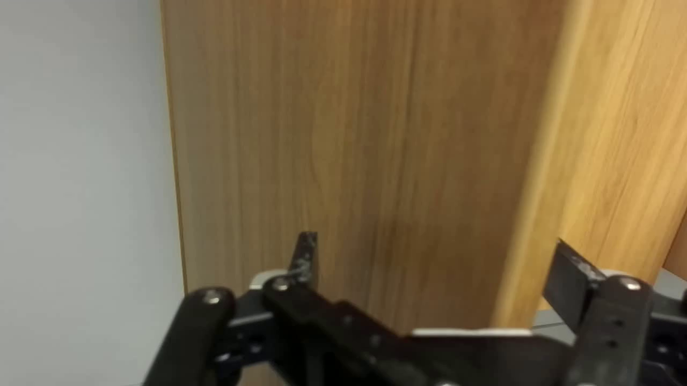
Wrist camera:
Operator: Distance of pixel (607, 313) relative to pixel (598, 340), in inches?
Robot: Straight line: 0.5 inches.
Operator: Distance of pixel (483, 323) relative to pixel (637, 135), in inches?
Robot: Straight line: 27.9 inches.
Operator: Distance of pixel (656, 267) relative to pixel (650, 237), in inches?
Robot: Straight line: 3.5 inches.
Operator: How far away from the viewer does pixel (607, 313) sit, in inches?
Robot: The depth is 3.7 inches.
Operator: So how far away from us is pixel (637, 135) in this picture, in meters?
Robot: That's 0.658 meters.
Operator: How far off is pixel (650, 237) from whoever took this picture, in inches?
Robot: Roughly 30.2 inches.
